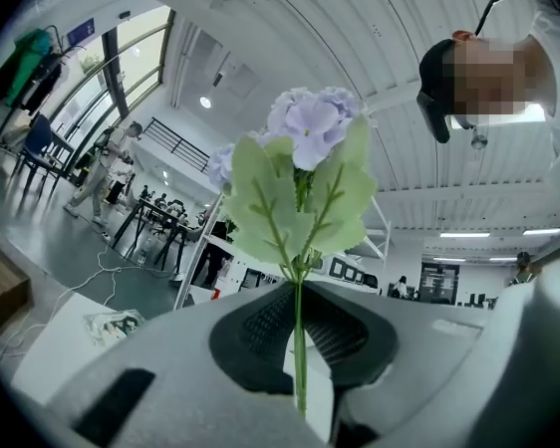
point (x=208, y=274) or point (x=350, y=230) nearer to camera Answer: point (x=350, y=230)
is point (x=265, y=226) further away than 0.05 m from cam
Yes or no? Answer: yes
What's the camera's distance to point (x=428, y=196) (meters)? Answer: about 2.01 m
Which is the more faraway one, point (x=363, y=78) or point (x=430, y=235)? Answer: point (x=430, y=235)
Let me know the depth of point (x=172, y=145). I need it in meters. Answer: about 4.38 m
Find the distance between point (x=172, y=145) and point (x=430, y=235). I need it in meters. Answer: about 8.67 m
